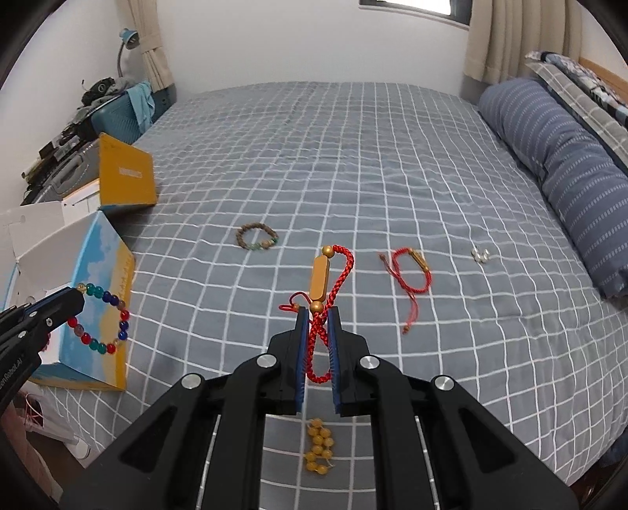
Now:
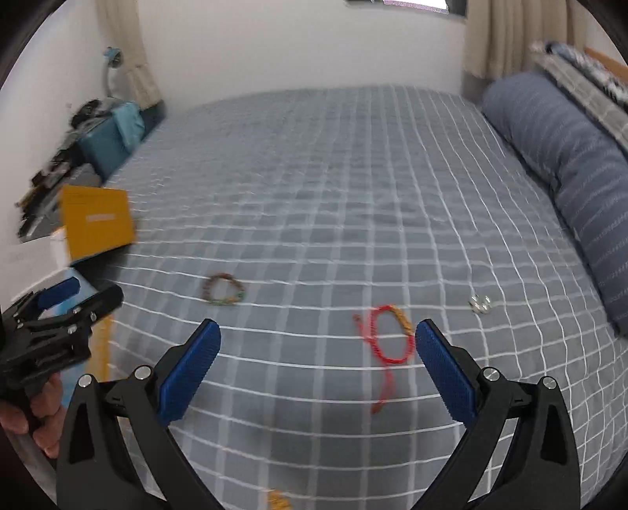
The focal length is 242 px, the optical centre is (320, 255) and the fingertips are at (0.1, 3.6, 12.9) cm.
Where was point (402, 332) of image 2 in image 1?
[420, 270]
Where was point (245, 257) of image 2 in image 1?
[273, 212]
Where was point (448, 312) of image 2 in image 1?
[454, 259]
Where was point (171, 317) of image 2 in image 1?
[203, 262]
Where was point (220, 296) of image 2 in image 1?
[254, 242]
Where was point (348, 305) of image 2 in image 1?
[373, 248]
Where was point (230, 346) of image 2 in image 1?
[268, 282]
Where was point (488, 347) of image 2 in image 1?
[491, 287]
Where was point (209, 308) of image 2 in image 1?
[242, 252]
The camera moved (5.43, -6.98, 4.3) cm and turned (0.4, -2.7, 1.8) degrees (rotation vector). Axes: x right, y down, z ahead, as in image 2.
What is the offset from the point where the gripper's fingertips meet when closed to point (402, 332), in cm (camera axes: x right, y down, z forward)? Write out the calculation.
Same point in image 1: (420, 270)
Lens distortion: too large to triangulate
Depth ≈ 25.1 cm
Right of the camera ≈ 9.2 cm
Down from the camera ≈ 8.7 cm
Offset = (right, down, depth) − fingertips = (9.2, 8.7, 25.1) − (0.1, 3.6, 12.9) = (9.1, 5.1, 12.2) cm
Between the fingers? no
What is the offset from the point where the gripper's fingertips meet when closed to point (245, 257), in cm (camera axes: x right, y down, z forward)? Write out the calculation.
Same point in image 1: (273, 212)
Lens distortion: small
Corrected for the turn = (273, 212) rotated by (-0.4, 2.7, -1.8) degrees = (283, 215)
Parallax in y = 215 − 257 = -42 px
Pixels from centre = 215 − 255 = -40 px
Depth = (focal length × move down − pixels from centre × move ahead) ÷ parallax = (242 × (-6.98) − (-40) × 4.3) ÷ (-42) = (-1689.16 − (-172)) ÷ (-42) = -1517.16 ÷ (-42) = 36.1 cm
Right of the camera ≈ -11.5 cm
Down from the camera ≈ 0.3 cm
Offset = (right, down, depth) − fingertips = (-11.5, 0.3, 36.1) − (0.1, 3.6, 12.9) = (-11.6, -3.3, 23.2) cm
Between the fingers? no
